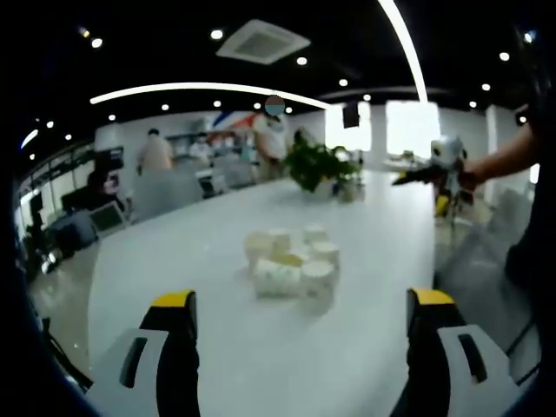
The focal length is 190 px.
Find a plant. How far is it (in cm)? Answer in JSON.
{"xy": [311, 162], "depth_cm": 78.2}
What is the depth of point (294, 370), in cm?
18.9
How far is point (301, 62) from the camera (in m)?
2.365
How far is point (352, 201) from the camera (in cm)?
87.4
